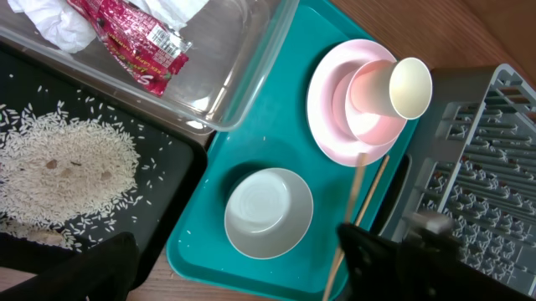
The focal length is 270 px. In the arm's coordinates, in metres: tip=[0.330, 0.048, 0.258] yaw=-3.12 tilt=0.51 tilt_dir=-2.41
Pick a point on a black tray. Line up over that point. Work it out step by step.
Black tray: at (181, 163)
Spot straight below the gripper: (184, 151)
Error right in the picture ~ -0.004 m
Error up in the picture ~ -0.015 m
Picture right, in the arm's axes = (cos(yaw), sin(yaw)) = (cos(-3.12), sin(-3.12)) = (-1.000, -0.022)
Picture up, in the arm's axes = (-sin(yaw), cos(yaw)) = (0.022, -1.000)
Move = error right * picture right + error up * picture up = -0.004 * (-1.000, -0.022) + (-0.015) * (0.022, -1.000) = (0.004, 0.015) m
Goal = tip + move = (0.330, 0.048) + (0.004, 0.015) = (0.334, 0.063) m
Distance to move = sqrt(0.004**2 + 0.015**2) = 0.016 m
Lined up to begin with (within 0.02 m)? 0.016 < 0.02, so yes
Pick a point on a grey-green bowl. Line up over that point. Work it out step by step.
Grey-green bowl: at (268, 212)
Spot straight below the gripper: (184, 151)
Error right in the picture ~ 0.113 m
Error up in the picture ~ -0.093 m
Picture right, in the arm's axes = (cos(yaw), sin(yaw)) = (cos(-3.12), sin(-3.12)) = (-1.000, -0.022)
Picture up, in the arm's axes = (-sin(yaw), cos(yaw)) = (0.022, -1.000)
Move = error right * picture right + error up * picture up = 0.113 * (-1.000, -0.022) + (-0.093) * (0.022, -1.000) = (-0.115, 0.091) m
Goal = tip + move = (0.330, 0.048) + (-0.115, 0.091) = (0.215, 0.139) m
Distance to move = sqrt((-0.115)**2 + 0.091**2) = 0.147 m
Lined up to begin with (within 0.02 m)? 0.147 >= 0.02, so no
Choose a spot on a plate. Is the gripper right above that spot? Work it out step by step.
Plate: at (322, 125)
Spot straight below the gripper: (184, 151)
Error right in the picture ~ 0.191 m
Error up in the picture ~ 0.032 m
Picture right, in the arm's axes = (cos(yaw), sin(yaw)) = (cos(-3.12), sin(-3.12)) = (-1.000, -0.022)
Picture up, in the arm's axes = (-sin(yaw), cos(yaw)) = (0.022, -1.000)
Move = error right * picture right + error up * picture up = 0.191 * (-1.000, -0.022) + 0.032 * (0.022, -1.000) = (-0.190, -0.036) m
Goal = tip + move = (0.330, 0.048) + (-0.190, -0.036) = (0.140, 0.012) m
Distance to move = sqrt((-0.190)**2 + (-0.036)**2) = 0.193 m
Lined up (within 0.02 m)? 0.193 >= 0.02, so no
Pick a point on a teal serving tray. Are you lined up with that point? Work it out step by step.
Teal serving tray: at (250, 159)
Spot straight below the gripper: (184, 151)
Error right in the picture ~ 0.087 m
Error up in the picture ~ -0.014 m
Picture right, in the arm's axes = (cos(yaw), sin(yaw)) = (cos(-3.12), sin(-3.12)) = (-1.000, -0.022)
Picture up, in the arm's axes = (-sin(yaw), cos(yaw)) = (0.022, -1.000)
Move = error right * picture right + error up * picture up = 0.087 * (-1.000, -0.022) + (-0.014) * (0.022, -1.000) = (-0.087, 0.012) m
Goal = tip + move = (0.330, 0.048) + (-0.087, 0.012) = (0.243, 0.060) m
Distance to move = sqrt((-0.087)**2 + 0.012**2) = 0.088 m
Lined up (within 0.02 m)? 0.088 >= 0.02, so no
